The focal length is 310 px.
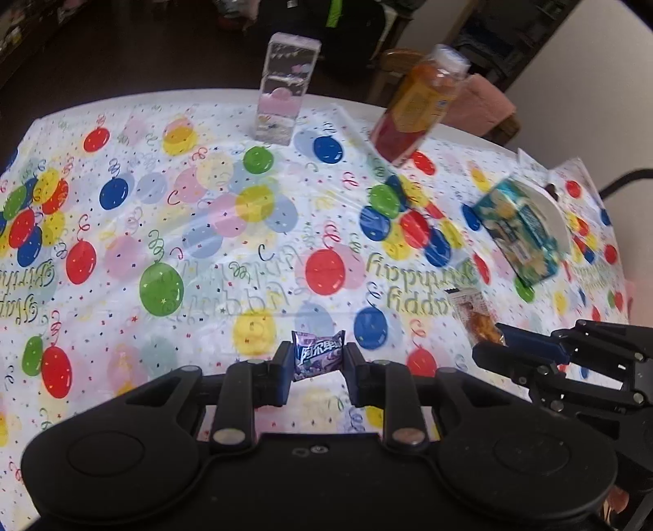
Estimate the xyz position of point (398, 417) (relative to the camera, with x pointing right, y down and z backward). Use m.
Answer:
(0.019, 0.035, -0.068)

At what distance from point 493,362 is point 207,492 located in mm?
165

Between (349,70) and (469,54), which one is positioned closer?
(349,70)

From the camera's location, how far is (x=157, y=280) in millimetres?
265

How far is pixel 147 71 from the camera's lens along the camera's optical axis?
1281mm

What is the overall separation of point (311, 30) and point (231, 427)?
181.0 centimetres

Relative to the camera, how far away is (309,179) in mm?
354

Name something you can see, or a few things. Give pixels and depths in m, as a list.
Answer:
- small purple wrapped candy (318, 354): 0.155 m
- balloon-print tablecloth (204, 228): 0.297 m

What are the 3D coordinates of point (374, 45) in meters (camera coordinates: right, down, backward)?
(0.312, -1.348, -1.373)

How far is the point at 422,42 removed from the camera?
1513 millimetres

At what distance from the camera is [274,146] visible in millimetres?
363

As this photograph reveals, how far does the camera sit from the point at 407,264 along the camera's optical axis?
0.349 metres

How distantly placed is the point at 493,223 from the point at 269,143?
33.7 cm

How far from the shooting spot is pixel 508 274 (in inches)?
15.69

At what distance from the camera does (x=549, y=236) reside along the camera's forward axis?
1.137 ft

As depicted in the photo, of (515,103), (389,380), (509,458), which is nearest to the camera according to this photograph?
(509,458)

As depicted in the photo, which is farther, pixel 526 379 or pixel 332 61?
pixel 332 61

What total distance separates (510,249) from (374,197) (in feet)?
0.740
